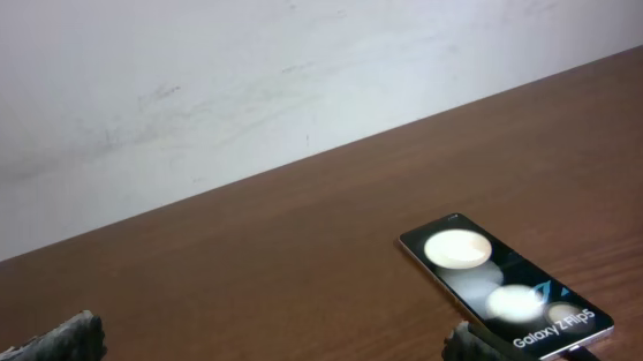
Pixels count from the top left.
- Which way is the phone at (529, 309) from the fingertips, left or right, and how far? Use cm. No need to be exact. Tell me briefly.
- It comes to 18 cm to the right.
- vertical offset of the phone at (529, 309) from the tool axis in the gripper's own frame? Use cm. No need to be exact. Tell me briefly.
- Move 11 cm down.
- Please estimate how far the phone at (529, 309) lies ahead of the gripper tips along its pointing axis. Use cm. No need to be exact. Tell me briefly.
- 14 cm ahead.
